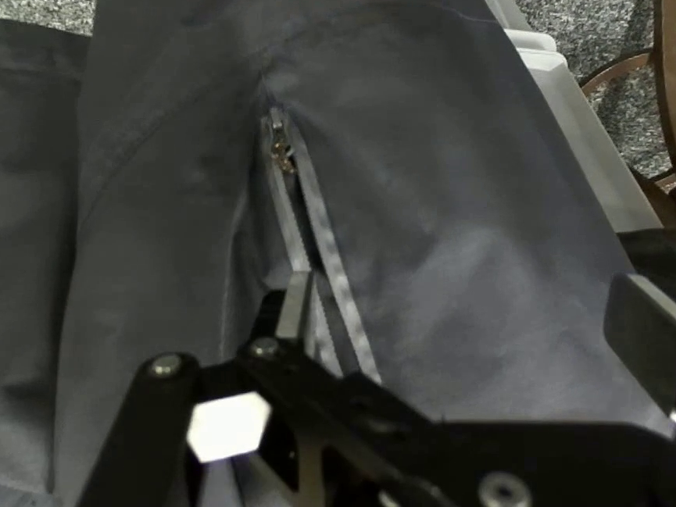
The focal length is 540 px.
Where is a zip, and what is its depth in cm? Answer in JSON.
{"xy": [284, 146], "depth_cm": 18.2}
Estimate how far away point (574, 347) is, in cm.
17.7
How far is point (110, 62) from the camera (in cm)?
19.2
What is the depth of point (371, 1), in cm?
19.6
